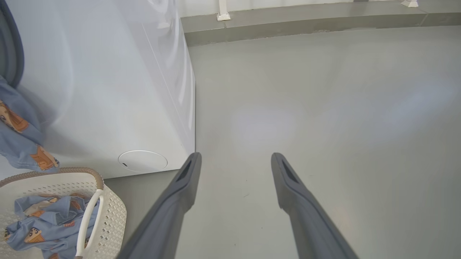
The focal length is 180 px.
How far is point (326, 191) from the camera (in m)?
0.434
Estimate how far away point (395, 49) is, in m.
0.802
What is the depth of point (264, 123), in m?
0.578
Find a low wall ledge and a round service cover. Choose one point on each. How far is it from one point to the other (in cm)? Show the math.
Low wall ledge: at (288, 25), depth ≈ 89.0 cm
Round service cover: at (143, 160), depth ≈ 42.9 cm
Gap across the image ≈ 79.4 cm
Depth gap = 89.0 - 42.9 = 46.1 cm
Distance = sqrt(gap across the image^2 + depth gap^2) = sqrt(79.4^2 + 46.1^2) = 91.8 cm
